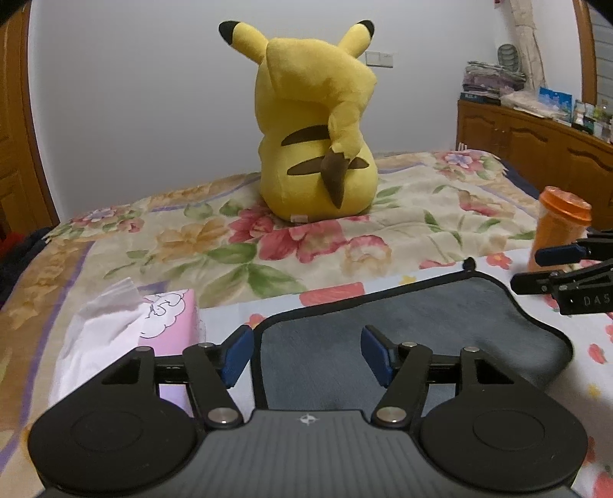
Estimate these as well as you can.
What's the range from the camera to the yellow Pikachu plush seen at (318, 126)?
46 cm

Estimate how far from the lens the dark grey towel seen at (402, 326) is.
27 cm

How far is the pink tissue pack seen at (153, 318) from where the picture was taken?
21 cm

